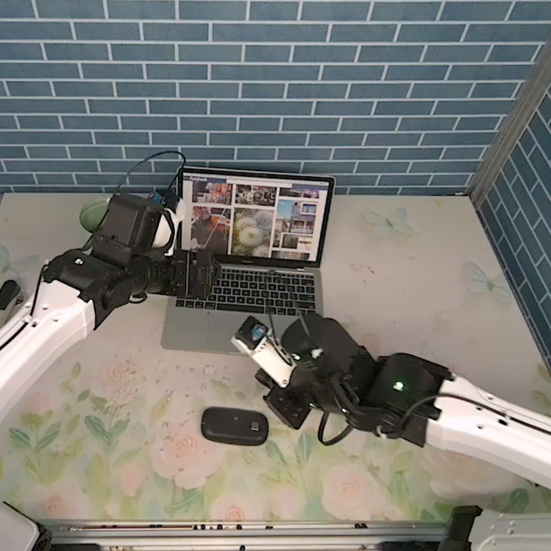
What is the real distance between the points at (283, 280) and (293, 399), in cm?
42.9
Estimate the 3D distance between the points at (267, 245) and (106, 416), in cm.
45.5
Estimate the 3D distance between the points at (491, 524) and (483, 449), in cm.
21.8
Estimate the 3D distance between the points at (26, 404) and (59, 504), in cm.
18.0
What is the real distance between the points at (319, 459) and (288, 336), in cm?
36.2
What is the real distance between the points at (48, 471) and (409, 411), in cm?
59.8
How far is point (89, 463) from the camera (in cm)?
86.2
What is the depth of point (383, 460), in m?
0.857
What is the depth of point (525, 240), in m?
1.095
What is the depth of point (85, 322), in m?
0.551
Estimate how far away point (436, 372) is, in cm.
53.9
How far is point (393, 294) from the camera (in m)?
1.060
